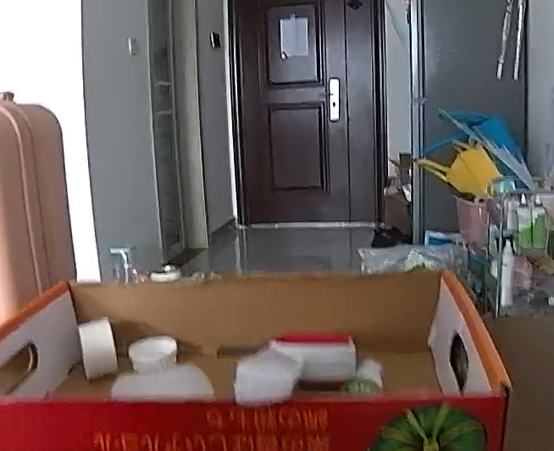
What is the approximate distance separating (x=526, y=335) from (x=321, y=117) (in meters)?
4.323

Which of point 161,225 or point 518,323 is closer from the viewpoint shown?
point 518,323

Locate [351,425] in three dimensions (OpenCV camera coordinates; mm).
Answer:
(35, 93, 284)

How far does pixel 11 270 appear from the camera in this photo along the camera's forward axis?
0.544 meters

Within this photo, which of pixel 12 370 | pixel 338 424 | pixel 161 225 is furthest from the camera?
pixel 161 225

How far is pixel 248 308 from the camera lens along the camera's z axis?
51.6cm

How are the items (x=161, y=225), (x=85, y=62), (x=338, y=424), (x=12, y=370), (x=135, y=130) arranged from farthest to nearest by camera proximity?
(x=161, y=225), (x=135, y=130), (x=85, y=62), (x=12, y=370), (x=338, y=424)

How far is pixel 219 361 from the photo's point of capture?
51.1 centimetres

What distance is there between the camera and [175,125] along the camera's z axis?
13.390 feet

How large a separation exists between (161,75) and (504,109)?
2.075 meters

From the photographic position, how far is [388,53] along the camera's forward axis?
455.5 centimetres

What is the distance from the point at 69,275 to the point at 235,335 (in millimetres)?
228

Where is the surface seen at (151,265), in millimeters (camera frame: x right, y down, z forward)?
(-718, 214, 3560)

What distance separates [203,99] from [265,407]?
412.6cm

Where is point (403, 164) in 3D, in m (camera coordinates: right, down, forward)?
(0.827, -0.414, 4.136)

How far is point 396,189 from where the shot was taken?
4.361 meters

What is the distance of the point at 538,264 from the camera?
188.9cm

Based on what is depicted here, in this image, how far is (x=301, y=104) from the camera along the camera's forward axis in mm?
4764

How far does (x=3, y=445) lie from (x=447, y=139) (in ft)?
8.665

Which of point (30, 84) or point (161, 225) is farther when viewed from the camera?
point (161, 225)

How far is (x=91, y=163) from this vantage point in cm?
286.7

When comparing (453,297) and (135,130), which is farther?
(135,130)

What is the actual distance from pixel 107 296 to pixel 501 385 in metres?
0.356
